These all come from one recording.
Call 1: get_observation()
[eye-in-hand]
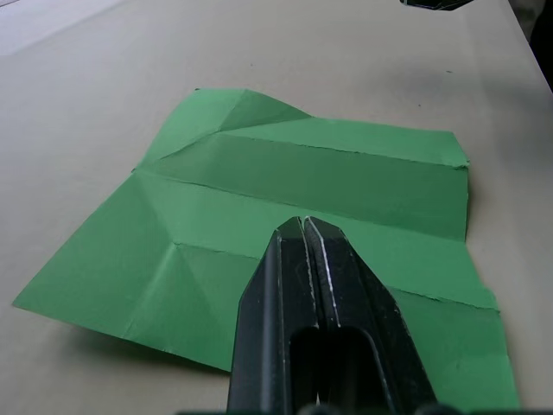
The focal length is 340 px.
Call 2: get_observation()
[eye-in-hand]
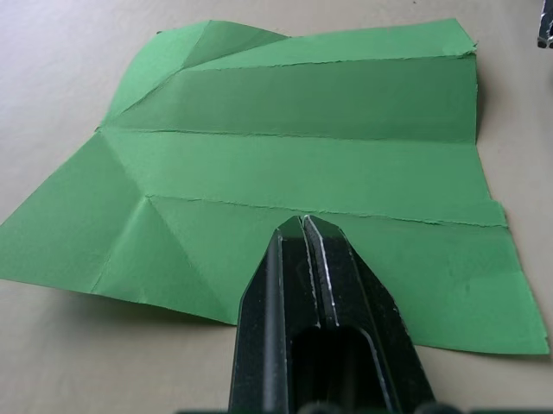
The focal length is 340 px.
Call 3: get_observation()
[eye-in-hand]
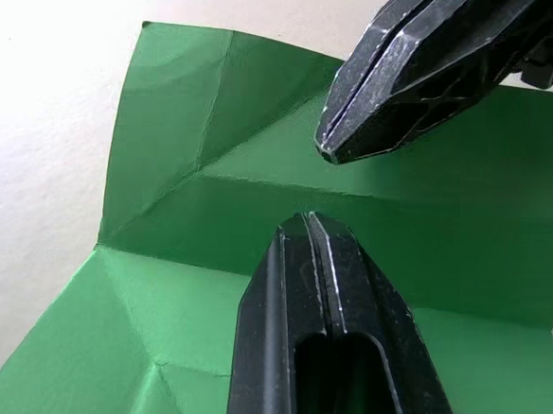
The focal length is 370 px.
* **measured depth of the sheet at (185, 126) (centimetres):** 11.3
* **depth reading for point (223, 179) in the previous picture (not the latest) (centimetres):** 12.1
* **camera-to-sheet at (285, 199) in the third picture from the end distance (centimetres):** 13.8
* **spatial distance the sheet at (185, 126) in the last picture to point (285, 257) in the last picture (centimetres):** 6.2
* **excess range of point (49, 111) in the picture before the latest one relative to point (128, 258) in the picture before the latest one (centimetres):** 4.9
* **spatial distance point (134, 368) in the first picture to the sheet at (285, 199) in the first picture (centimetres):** 7.9
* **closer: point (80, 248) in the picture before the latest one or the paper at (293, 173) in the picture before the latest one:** point (80, 248) in the picture before the latest one
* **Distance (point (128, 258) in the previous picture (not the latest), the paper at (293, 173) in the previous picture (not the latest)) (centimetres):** 6.0
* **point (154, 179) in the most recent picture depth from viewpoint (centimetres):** 11.2
